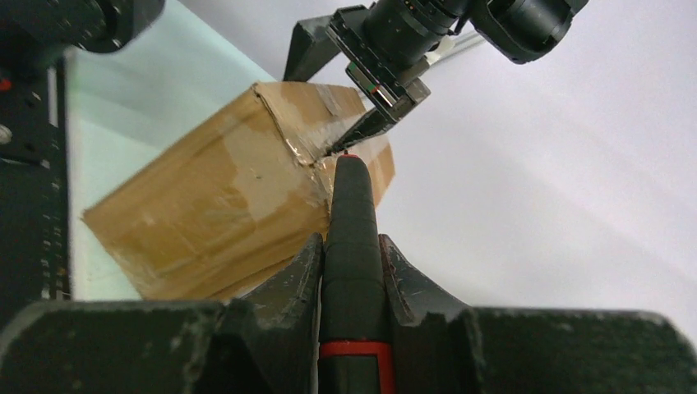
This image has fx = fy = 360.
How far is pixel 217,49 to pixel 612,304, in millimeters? Approximately 917 mm.
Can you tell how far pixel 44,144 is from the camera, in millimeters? Close to 291 mm.
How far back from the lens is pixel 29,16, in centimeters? 24 cm from the camera.
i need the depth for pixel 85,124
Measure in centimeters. 34 cm or so.
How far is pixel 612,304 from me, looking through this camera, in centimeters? Estimated at 73 cm.
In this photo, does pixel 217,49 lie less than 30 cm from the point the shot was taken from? Nope
